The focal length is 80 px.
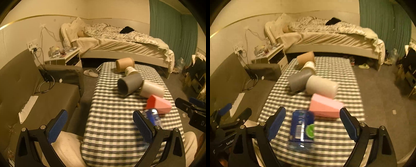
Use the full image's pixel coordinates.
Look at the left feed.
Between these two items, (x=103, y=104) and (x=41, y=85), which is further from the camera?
(x=41, y=85)

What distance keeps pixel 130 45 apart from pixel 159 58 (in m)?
0.573

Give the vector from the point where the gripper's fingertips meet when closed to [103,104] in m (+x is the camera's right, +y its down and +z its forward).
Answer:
(0.011, 0.027, 0.157)

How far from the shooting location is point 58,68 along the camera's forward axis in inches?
26.58

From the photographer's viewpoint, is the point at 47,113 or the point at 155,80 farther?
the point at 47,113

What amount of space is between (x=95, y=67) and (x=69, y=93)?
1.038 meters

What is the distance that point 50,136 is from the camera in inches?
2.30

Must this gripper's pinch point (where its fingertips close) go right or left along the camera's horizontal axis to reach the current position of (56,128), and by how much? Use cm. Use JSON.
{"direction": "left", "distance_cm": 5.1}

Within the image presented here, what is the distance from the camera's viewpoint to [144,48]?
3.379 ft

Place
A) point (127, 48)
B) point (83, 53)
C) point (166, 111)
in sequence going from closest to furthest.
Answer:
point (166, 111)
point (127, 48)
point (83, 53)

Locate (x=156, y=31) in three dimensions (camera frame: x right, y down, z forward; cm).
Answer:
(197.9, -197.9, 169.1)

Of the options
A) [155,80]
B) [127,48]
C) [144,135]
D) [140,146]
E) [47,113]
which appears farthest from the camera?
[127,48]

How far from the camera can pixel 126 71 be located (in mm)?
377

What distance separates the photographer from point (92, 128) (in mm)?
221

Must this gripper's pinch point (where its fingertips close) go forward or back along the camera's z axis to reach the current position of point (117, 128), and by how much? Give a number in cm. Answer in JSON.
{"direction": "forward", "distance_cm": 8.7}

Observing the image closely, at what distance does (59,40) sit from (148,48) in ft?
5.028

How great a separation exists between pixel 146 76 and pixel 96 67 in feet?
4.013

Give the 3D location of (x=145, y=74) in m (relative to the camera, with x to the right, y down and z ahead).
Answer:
(0.281, -0.088, 0.437)

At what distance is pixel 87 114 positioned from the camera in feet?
2.639

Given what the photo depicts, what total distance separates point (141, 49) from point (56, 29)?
4.760 feet

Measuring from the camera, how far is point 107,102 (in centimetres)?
29.4

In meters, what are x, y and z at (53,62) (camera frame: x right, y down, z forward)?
(-0.604, -0.331, 0.851)

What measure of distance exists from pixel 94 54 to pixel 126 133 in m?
1.294

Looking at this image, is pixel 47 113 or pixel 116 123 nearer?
pixel 116 123

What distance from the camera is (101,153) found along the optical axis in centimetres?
16.0

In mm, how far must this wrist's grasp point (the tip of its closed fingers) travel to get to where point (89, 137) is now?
134

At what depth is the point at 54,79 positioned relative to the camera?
73.7cm
